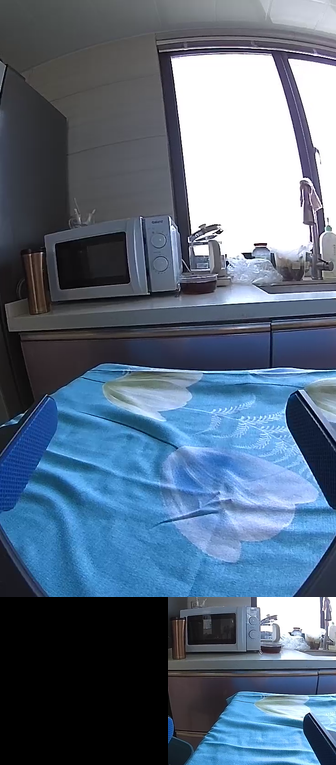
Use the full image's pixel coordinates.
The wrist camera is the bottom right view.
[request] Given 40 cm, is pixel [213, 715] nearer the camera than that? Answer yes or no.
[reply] No.
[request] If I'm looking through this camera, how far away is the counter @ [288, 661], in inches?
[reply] Approximately 27.4 in.
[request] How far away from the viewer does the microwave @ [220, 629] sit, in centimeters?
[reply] Approximately 81.0 cm.
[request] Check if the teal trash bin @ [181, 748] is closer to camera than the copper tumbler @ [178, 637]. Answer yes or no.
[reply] Yes.
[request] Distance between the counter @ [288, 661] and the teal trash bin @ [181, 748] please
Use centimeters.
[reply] Approximately 54.5 cm.
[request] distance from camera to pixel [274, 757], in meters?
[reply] Approximately 0.248 m.
